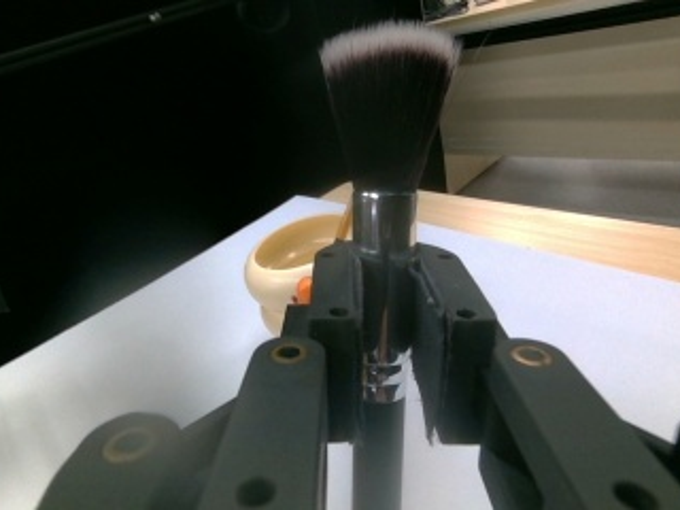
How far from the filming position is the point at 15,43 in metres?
1.033

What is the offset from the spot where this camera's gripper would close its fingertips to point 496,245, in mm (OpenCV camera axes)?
(138, -15, 324)

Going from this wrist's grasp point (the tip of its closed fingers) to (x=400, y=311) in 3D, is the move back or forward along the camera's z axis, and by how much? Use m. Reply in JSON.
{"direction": "back", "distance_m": 0.027}

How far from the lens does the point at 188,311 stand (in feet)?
1.666

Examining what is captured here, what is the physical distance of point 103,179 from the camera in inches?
45.87

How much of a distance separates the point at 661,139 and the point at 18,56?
1.630 meters

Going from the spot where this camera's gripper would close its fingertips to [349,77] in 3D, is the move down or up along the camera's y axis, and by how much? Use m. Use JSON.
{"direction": "up", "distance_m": 0.036}

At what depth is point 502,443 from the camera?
67 millimetres

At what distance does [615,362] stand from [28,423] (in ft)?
1.588

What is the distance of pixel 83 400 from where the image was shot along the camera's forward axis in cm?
42.3

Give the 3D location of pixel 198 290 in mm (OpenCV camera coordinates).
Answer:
(-166, 41, 543)

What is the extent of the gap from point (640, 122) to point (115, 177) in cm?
142.4

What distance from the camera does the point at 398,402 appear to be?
92mm

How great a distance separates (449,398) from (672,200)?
5.712 ft

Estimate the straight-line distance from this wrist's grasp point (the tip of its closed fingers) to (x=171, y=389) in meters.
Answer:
0.342

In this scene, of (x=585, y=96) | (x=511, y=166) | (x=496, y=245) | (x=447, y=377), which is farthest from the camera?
(x=511, y=166)

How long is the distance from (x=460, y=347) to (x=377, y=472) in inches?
1.61

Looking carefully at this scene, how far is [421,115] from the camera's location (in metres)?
0.076

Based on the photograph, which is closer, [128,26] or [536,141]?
[128,26]

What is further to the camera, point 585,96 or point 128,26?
point 585,96

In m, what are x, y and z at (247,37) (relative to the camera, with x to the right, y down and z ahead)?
(-0.261, -0.615, 1.298)

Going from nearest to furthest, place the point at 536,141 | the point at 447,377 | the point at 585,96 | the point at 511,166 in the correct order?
the point at 447,377 → the point at 585,96 → the point at 536,141 → the point at 511,166

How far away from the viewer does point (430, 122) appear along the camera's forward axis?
0.077 meters

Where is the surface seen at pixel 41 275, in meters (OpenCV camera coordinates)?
(-0.737, 0.050, 1.136)

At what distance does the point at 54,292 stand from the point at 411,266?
1302 millimetres

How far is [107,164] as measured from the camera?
1165 millimetres

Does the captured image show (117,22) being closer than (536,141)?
Yes
